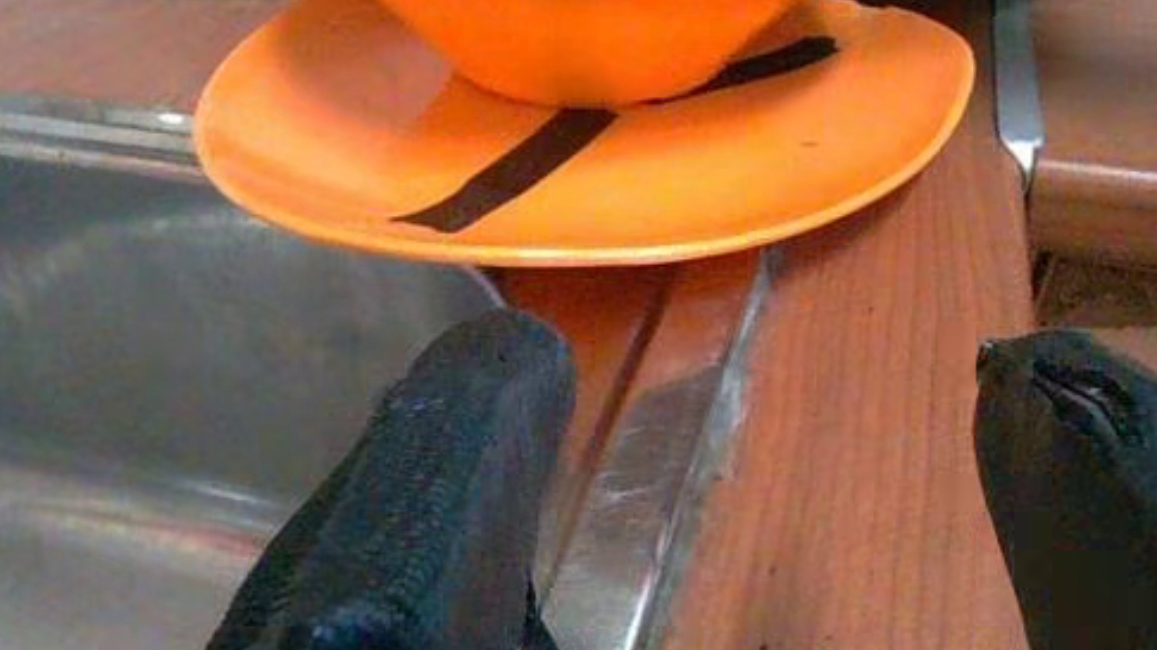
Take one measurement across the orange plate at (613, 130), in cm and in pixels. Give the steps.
True size ~ 19.5 cm
Edge pixels: (198, 118), (946, 140)
Size in pixels = sqrt((946 - 198)**2 + (140 - 118)**2) = 748 px
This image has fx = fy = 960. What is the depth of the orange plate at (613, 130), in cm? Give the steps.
Distance from the camera = focal length * true size / size in pixels = 960 * 19.5 / 748 = 25.0 cm
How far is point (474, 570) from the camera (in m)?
0.068
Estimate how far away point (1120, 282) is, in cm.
32.5
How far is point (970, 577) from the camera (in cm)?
16.8
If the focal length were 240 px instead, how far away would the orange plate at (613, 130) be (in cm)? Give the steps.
Distance from the camera = focal length * true size / size in pixels = 240 * 19.5 / 748 = 6.3 cm
